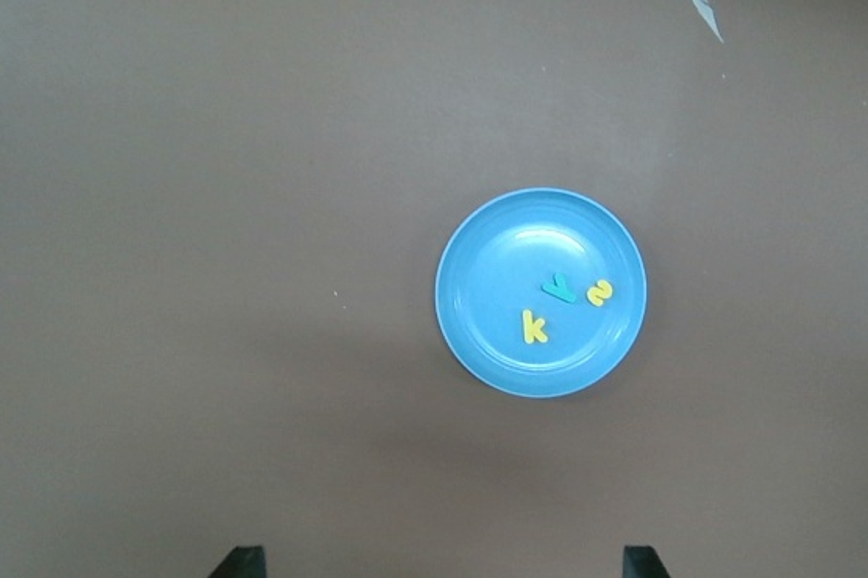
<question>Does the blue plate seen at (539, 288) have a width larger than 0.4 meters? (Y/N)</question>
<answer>N</answer>
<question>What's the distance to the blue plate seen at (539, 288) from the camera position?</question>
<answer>0.584 meters from the camera.</answer>
